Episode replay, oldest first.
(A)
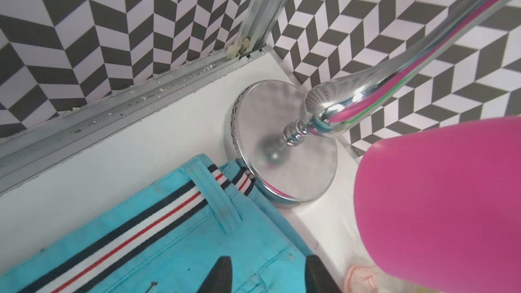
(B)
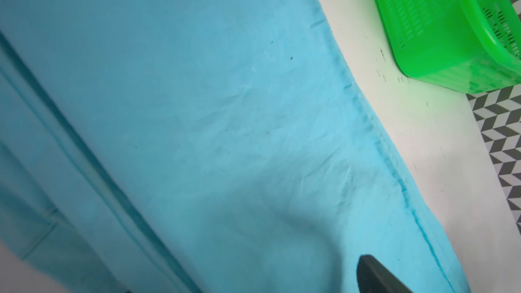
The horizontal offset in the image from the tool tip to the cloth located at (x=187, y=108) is 1.2 in to the left.
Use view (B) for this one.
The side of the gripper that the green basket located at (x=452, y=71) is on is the right.
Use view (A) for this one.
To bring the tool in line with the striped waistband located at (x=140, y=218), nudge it left.
